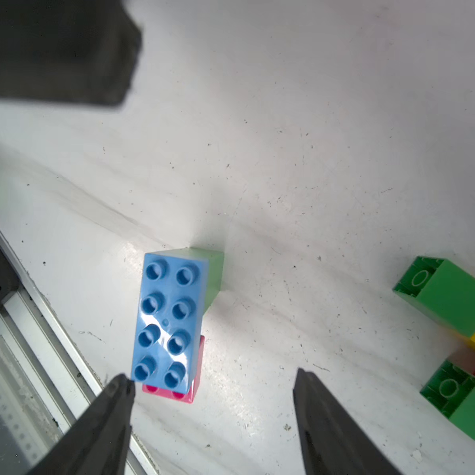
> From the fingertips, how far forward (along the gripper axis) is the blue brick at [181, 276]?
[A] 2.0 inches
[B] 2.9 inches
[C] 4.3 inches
A
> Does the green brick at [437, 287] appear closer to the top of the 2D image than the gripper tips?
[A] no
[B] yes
B
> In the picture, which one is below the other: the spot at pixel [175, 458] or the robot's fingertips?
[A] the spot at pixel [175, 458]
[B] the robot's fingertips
A
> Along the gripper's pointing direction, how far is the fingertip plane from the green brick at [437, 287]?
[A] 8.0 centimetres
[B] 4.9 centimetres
A
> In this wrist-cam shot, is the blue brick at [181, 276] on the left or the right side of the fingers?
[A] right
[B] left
B
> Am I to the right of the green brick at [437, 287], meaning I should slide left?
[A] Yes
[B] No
B
